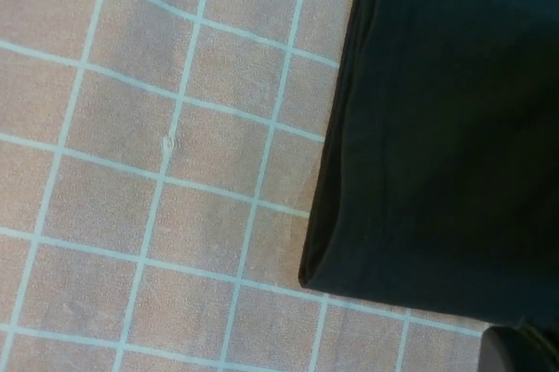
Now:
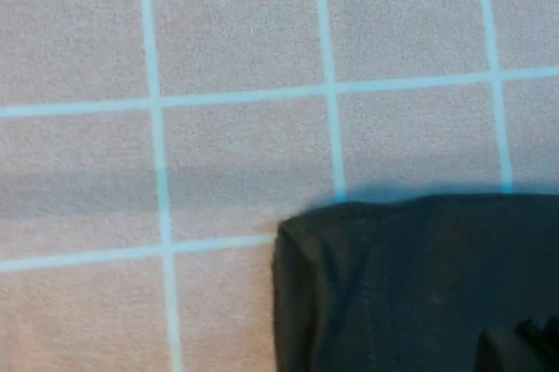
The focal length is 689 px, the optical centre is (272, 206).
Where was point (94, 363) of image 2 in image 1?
out of view
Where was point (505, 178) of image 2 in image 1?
out of view
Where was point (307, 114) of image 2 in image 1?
out of view
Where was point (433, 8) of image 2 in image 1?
out of view
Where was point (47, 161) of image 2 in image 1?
out of view
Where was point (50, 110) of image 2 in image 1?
out of view
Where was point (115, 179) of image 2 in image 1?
out of view
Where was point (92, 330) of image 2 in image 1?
out of view
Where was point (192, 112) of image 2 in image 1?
out of view
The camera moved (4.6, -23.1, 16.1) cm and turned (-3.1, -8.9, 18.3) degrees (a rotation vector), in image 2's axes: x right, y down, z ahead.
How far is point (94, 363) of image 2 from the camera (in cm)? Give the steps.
Same point in image 1: out of view, so can't triangulate
Estimated depth ≈ 18.0 cm
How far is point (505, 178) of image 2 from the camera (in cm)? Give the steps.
Same point in image 1: out of view, so can't triangulate
Estimated depth ≈ 20.1 cm
